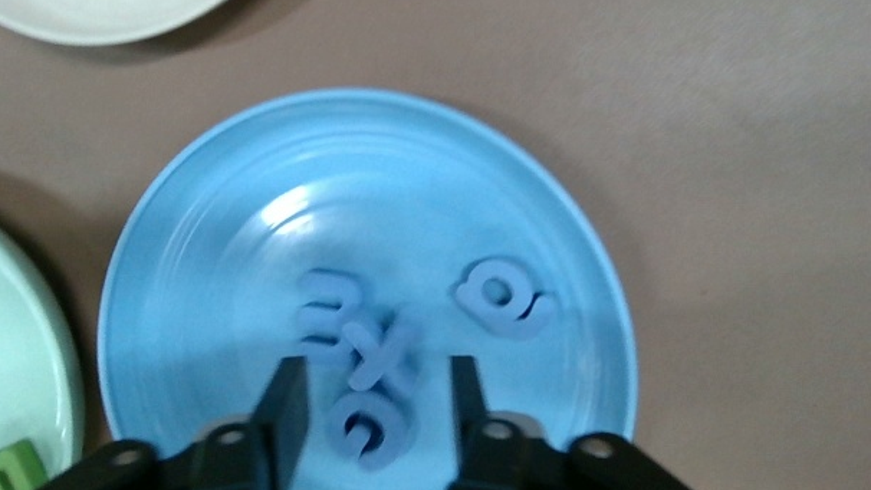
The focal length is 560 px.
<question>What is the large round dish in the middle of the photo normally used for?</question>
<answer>It is normally used for holding or serving food.</answer>
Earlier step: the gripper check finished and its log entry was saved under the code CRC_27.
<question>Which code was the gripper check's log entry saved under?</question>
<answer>The code CRC_27</answer>
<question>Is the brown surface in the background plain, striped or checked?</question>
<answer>Plain</answer>
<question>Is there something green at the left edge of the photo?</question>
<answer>Yes, there is something green at the left edge.</answer>
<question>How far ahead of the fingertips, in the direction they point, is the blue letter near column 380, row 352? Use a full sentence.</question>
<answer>The approach depth from the fingertips to the blue letter near column 380, row 352 is about 4.3 centimeters.</answer>
